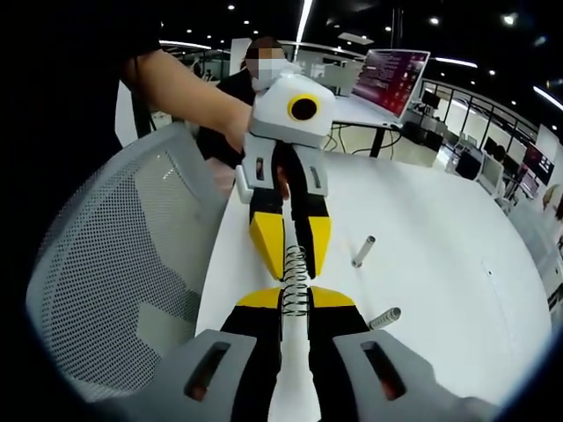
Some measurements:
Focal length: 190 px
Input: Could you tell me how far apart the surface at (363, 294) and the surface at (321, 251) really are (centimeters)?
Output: 13.8 centimeters
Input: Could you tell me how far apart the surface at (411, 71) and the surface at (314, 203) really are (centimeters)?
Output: 49.0 centimeters
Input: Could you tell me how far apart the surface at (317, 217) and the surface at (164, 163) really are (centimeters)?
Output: 21.6 centimeters
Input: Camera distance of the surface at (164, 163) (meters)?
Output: 0.211 meters
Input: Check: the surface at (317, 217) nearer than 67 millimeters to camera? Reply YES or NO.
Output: NO
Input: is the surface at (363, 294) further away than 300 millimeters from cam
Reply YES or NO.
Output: NO
